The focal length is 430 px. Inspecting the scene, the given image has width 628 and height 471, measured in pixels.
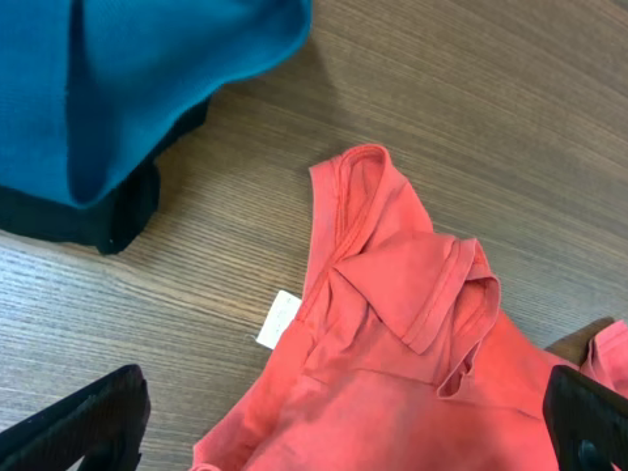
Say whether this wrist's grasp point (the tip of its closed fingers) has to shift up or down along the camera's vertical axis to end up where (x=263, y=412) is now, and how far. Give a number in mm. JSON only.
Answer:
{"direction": "down", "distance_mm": 61}

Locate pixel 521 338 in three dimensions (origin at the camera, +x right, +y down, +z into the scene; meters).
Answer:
(0.140, 0.069, 0.274)

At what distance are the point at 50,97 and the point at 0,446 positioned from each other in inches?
4.95

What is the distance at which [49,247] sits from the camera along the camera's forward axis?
233 millimetres

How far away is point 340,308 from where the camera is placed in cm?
24.4

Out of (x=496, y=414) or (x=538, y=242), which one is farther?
(x=538, y=242)

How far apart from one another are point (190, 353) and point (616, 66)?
433 mm

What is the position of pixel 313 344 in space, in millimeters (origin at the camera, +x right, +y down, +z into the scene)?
(0, 62, 242)

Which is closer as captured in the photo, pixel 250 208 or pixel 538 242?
pixel 250 208

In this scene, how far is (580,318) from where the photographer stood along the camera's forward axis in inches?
12.25

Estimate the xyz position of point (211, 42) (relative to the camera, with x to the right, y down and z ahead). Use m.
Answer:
(-0.042, -0.080, 0.180)

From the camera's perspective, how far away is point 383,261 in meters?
0.247

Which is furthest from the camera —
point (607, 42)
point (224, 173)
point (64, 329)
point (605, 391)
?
point (607, 42)

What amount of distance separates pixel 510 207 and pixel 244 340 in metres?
0.217

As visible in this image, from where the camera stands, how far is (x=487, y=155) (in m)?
0.314

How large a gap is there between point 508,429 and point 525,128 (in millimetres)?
227

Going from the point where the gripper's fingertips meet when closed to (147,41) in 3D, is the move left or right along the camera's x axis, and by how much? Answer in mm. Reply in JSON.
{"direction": "left", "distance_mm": 71}

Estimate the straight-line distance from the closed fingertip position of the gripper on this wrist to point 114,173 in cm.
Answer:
13.9

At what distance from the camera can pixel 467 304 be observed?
0.833ft

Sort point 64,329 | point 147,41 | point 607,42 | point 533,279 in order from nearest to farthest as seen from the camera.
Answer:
point 147,41 < point 64,329 < point 533,279 < point 607,42

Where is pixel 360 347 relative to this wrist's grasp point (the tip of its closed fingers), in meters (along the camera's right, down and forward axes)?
(0.019, 0.030, 0.145)

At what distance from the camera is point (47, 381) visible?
223 mm

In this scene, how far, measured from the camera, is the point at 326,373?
0.772 ft

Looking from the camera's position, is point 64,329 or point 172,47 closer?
point 172,47

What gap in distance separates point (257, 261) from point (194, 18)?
13.4 centimetres

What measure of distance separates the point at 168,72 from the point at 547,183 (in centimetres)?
28.8

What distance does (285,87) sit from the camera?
282 mm
